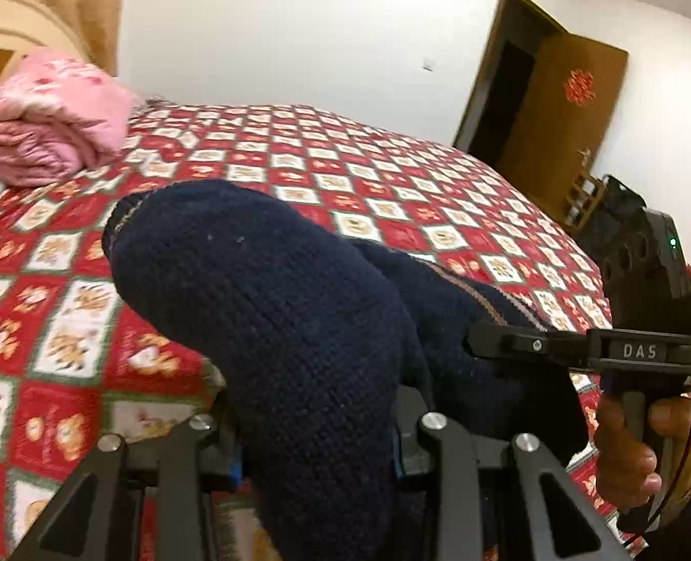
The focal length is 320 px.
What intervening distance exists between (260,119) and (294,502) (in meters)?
1.176

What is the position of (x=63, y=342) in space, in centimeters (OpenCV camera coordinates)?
(-29.0, 6.6, 23.0)

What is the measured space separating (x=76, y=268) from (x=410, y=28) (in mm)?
2460

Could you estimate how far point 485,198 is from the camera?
3.112ft

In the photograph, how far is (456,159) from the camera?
1293 mm

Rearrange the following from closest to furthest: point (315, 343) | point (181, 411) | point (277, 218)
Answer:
point (315, 343) → point (277, 218) → point (181, 411)

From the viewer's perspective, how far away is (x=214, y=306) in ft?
0.280

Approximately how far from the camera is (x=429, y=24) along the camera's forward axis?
1.733 meters

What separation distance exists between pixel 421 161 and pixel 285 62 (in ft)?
4.454

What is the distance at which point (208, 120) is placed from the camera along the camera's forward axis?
883 millimetres

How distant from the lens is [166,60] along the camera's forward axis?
1.425 m

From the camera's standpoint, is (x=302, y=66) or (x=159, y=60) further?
(x=302, y=66)

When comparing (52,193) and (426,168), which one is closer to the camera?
(52,193)

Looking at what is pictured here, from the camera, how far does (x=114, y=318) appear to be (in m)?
0.279

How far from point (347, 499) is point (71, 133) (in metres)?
0.744

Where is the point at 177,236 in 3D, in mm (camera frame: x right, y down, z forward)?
(-56, -15, 95)

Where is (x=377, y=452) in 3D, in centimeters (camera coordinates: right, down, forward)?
(0.9, 4.4, 7.4)

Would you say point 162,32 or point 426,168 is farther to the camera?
point 162,32

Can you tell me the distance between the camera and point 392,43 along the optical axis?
180.6 centimetres

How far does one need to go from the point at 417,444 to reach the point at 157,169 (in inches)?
26.78

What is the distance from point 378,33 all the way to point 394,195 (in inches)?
72.09

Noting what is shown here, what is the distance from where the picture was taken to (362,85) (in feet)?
6.491

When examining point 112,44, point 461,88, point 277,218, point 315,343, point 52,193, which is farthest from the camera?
point 461,88
